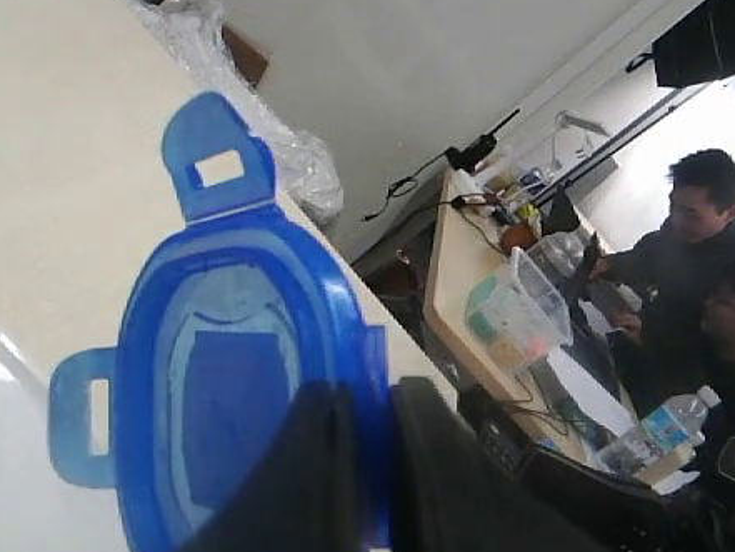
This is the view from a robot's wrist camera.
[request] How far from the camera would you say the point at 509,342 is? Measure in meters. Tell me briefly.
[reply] Estimated at 1.31 m.
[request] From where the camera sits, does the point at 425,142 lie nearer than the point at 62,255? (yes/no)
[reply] No
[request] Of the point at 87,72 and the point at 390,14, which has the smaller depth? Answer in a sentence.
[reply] It's the point at 87,72.
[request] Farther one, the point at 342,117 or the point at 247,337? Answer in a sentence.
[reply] The point at 342,117, it's more distant.
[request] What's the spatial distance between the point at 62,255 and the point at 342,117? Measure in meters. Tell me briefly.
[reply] Estimated: 2.11 m.
